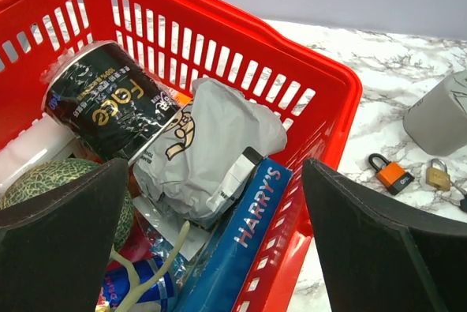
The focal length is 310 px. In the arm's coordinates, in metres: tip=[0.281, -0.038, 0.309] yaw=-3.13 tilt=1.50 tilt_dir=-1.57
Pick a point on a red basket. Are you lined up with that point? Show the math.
Red basket: pixel (211, 35)
Spot straight below the gripper: (187, 259)
Offset right in the picture ≈ 0.003 m
Offset up in the picture ≈ 0.189 m
Picture right, in the arm's axes = (cos(yaw), sin(yaw)) = (cos(-3.13), sin(-3.13)) = (-1.000, -0.012)
Picture up, in the arm's axes = (-sin(yaw), cos(yaw)) = (0.012, -1.000)
Move = offset right × picture right + offset up × picture up = 0.003 × (-1.000, -0.012) + 0.189 × (0.012, -1.000) = (-0.001, -0.189) m
Goal = tip + move = (0.281, -0.038) + (-0.001, -0.189) = (0.280, -0.227) m
Length of the move = √((-0.001)² + (-0.189)²) = 0.189 m
Lined up (within 0.02 m)? 0.189 ≥ 0.02, so no
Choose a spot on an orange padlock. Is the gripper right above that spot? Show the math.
Orange padlock: pixel (390, 174)
Spot straight below the gripper: (187, 259)
Offset right in the picture ≈ 0.318 m
Offset up in the picture ≈ 0.153 m
Picture right, in the arm's axes = (cos(yaw), sin(yaw)) = (cos(-3.13), sin(-3.13)) = (-1.000, -0.012)
Picture up, in the arm's axes = (-sin(yaw), cos(yaw)) = (0.012, -1.000)
Move = offset right × picture right + offset up × picture up = 0.318 × (-1.000, -0.012) + 0.153 × (0.012, -1.000) = (-0.316, -0.157) m
Goal = tip + move = (0.281, -0.038) + (-0.316, -0.157) = (-0.035, -0.195) m
Length of the move = √((-0.316)² + (-0.157)²) = 0.353 m
Lined up (within 0.02 m)? 0.353 ≥ 0.02, so no
